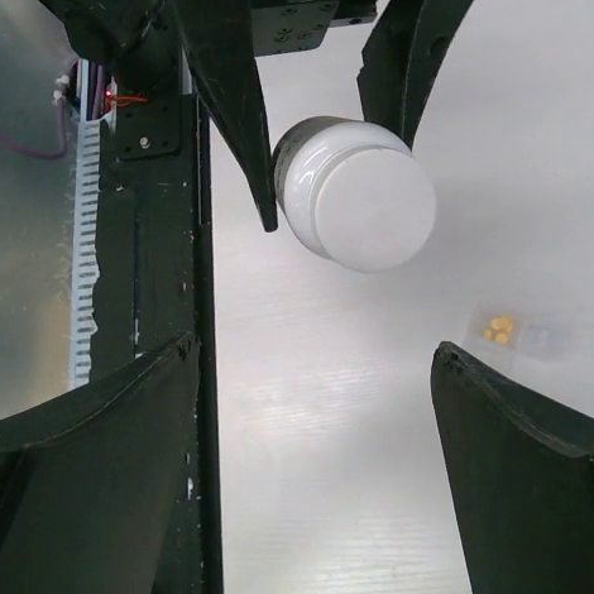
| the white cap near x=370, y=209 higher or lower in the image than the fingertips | Higher |
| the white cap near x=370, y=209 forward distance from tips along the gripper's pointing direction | 0.031 m |
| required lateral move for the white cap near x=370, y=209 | Right |
